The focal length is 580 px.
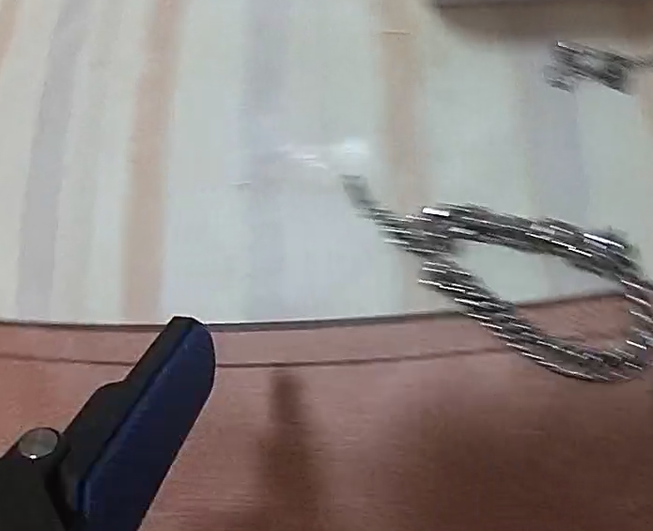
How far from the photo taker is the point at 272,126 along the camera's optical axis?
0.560 ft

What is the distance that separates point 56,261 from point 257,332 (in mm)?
75

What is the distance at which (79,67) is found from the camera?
191mm

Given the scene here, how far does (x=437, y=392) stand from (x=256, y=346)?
0.050 meters

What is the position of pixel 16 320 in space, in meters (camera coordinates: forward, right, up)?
(0.177, -0.106, -0.023)

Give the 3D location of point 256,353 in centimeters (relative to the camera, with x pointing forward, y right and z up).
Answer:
(15.9, -2.0, -2.5)

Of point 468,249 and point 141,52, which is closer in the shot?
point 468,249

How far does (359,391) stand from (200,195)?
73mm

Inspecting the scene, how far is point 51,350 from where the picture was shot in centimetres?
17.3

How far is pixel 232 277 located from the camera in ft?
0.540

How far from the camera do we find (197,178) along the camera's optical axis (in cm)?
17.2

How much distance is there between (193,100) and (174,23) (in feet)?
0.109

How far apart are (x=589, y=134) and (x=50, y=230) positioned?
175 millimetres

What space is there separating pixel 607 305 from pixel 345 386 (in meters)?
0.073

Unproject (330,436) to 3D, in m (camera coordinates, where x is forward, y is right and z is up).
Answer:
(0.151, 0.000, -0.046)

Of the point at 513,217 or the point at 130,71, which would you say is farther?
the point at 130,71

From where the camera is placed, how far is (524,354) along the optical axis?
145mm

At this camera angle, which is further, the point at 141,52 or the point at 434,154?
the point at 141,52

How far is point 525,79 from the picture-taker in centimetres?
15.7

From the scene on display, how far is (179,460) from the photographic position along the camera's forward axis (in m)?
0.158

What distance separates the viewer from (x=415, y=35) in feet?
0.548
